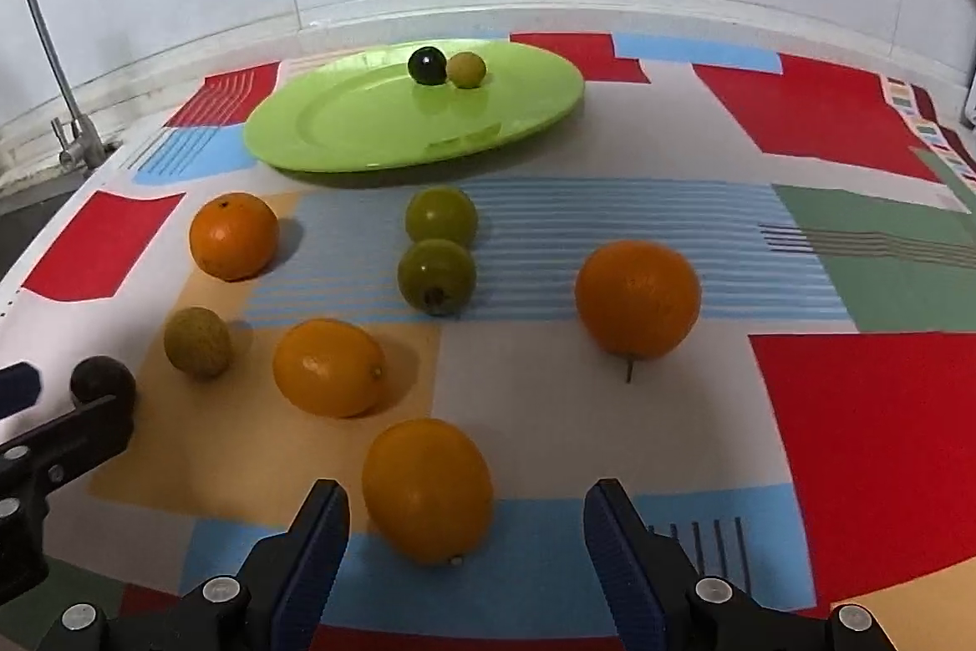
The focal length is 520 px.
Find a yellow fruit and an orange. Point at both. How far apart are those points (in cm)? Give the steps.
Yellow fruit: at (326, 362), depth: about 14.6 cm
Orange: at (424, 475), depth: about 11.6 cm
Offset in the image plane: about 4.0 cm
Depth offset = 14.6 - 11.6 = 3.0 cm
Total distance = sqrt(offset in the image plane^2 + depth offset^2) = sqrt(4.0^2 + 3.0^2) = 5.0 cm
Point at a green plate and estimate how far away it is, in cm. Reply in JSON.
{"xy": [354, 113], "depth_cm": 31.3}
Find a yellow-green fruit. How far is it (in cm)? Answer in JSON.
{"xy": [196, 339], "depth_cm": 16.6}
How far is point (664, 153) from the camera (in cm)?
25.7
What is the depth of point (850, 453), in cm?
13.3
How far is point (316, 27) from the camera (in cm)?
38.1
